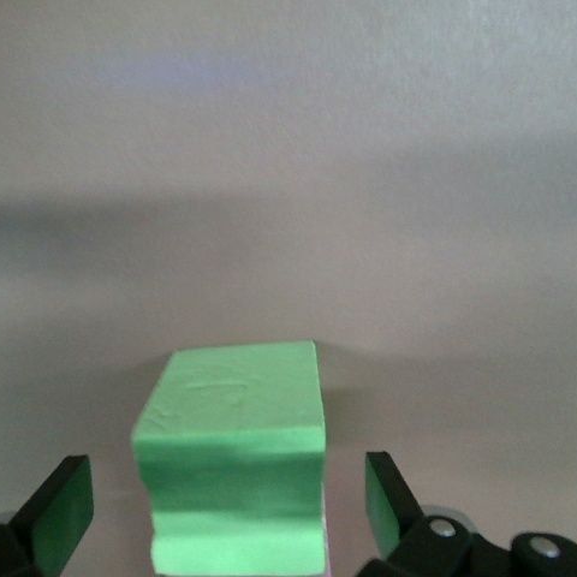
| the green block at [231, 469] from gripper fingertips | 0.038 m |
